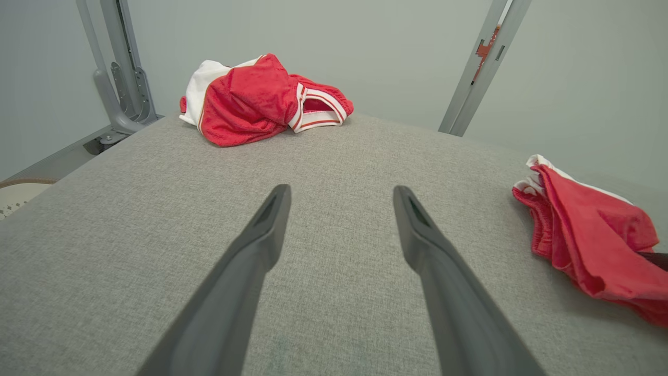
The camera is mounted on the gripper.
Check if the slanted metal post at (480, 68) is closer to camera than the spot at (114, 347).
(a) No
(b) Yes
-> (a)
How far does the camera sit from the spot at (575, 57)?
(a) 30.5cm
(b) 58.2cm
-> (b)
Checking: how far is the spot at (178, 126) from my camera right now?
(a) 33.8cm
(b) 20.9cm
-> (a)
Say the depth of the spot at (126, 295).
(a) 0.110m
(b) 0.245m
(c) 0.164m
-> (c)
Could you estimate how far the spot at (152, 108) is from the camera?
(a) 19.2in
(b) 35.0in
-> (b)
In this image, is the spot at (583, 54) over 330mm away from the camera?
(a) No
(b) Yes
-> (b)
